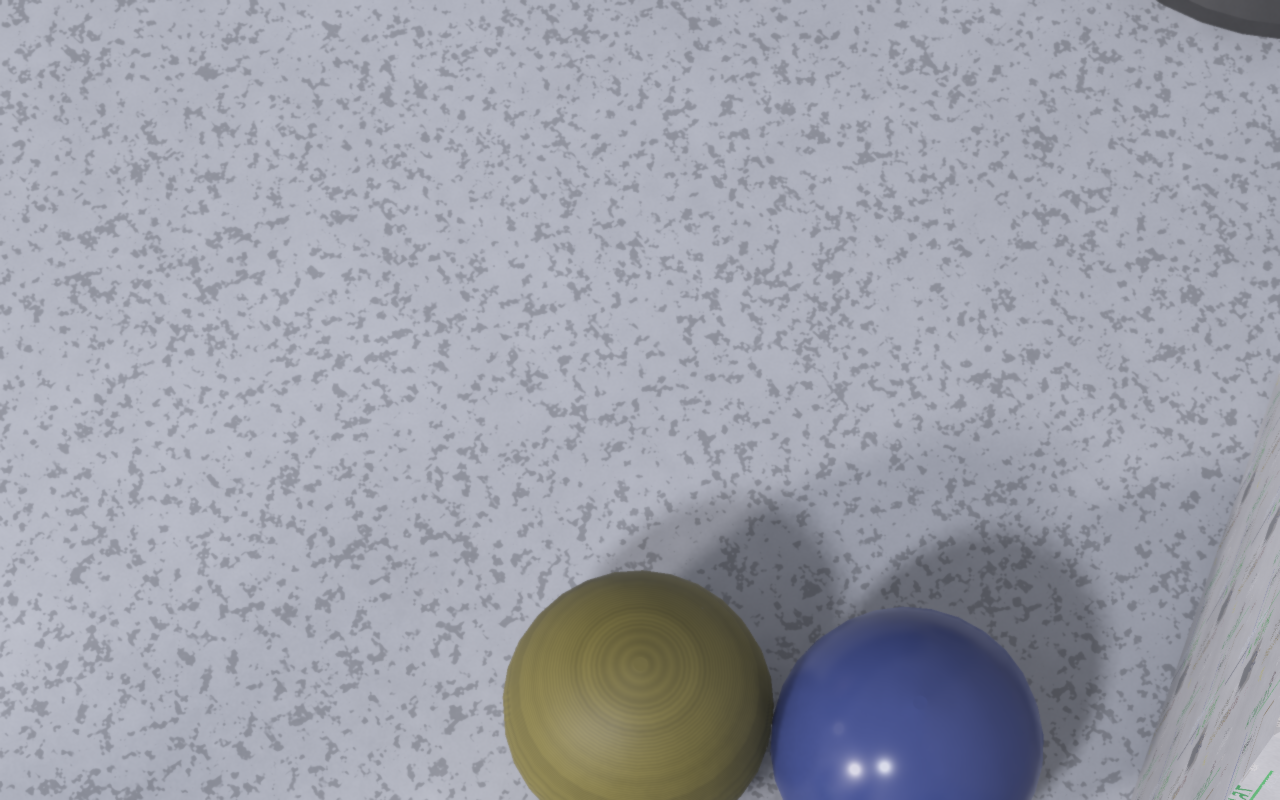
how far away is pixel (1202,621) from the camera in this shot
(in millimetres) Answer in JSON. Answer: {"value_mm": 776}
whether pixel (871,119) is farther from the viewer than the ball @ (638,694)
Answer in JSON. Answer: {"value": true}
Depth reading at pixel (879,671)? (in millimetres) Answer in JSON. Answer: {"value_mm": 739}
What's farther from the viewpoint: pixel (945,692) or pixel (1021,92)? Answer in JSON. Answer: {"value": "pixel (1021,92)"}
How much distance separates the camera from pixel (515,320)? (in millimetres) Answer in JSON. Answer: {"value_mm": 843}
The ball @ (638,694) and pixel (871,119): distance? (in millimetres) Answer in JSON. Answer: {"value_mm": 211}
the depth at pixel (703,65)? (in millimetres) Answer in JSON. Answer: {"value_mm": 875}
